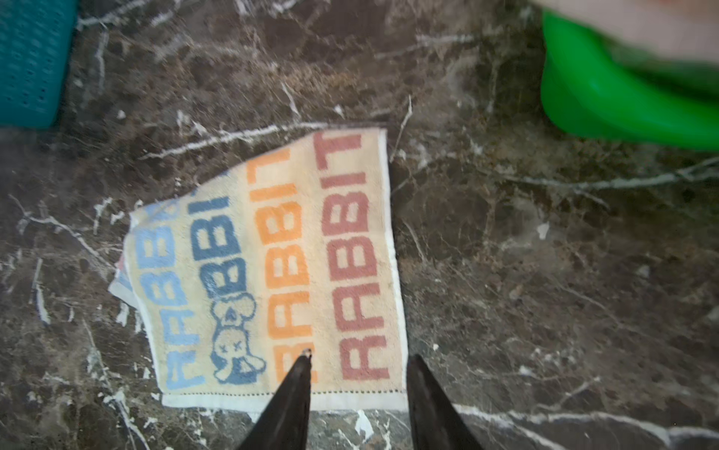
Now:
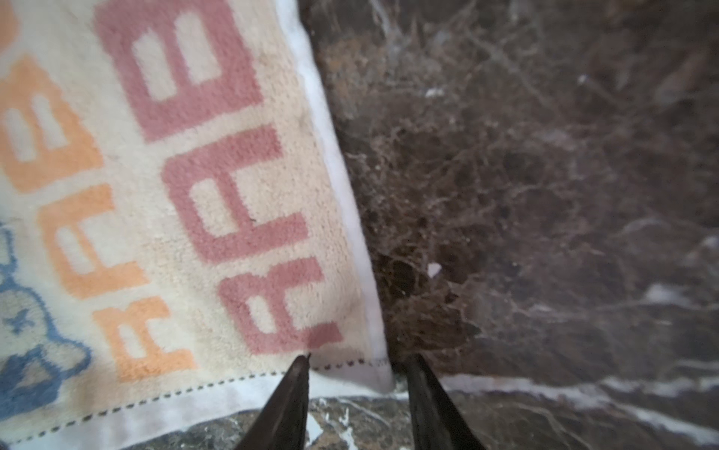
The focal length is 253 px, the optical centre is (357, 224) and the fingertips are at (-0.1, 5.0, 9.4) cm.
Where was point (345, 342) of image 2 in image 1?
[390, 379]
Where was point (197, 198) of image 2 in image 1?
[344, 304]
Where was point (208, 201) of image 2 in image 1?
[348, 305]
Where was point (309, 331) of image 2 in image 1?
[374, 370]
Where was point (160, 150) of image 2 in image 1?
[335, 284]
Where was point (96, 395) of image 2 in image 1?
[269, 384]
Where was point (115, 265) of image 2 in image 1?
[298, 325]
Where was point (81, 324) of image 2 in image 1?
[265, 350]
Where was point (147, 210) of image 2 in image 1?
[322, 305]
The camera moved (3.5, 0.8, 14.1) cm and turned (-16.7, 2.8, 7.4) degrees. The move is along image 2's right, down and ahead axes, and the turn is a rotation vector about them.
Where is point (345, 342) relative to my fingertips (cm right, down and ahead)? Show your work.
Match in image 1: (390, 379)
Lens distortion: small, but non-square pixels can throw off triangulation
Depth by eye ≈ 9.6 cm
Right of the camera ≈ -0.4 cm
Down from the camera ≈ 4.2 cm
From the fingertips = (right, down, depth) - fingertips = (-0.4, 4.2, 9.6) - (-0.1, 5.0, 9.4) = (-0.3, -0.8, 0.2) cm
If I closed now, would that point be between the fingertips? maybe
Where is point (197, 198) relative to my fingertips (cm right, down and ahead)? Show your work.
Match in image 1: (344, 304)
Lens distortion: small
Corrected for the turn = (344, 304) rotated by (16.7, -2.8, -7.4) degrees = (338, 230)
Disparity in x = 338 - 197 = 141 px
Pixels from centre = 338 - 357 = -19 px
Depth = (focal length × move right - pixels from centre × move ahead) / disparity = (253 × 3.5 - (-19) × 14.1) / 141 = (885.5 - (-267.9)) / 141 = 1153.4 / 141 = 8.2 cm
Right of the camera = (x - centre x) × depth / focal length = (197 - 357) × 8.2 / 253 = -5.2 cm
Down from the camera = (y - centre y) × depth / focal length = (198 - 224) × 8.2 / 253 = -0.8 cm
From the fingertips = (right, down, depth) - fingertips = (-5.2, -0.8, 8.2) - (-0.1, 5.0, 9.4) = (-5.1, -5.8, -1.2) cm
If I closed now, would that point be between the fingertips? no
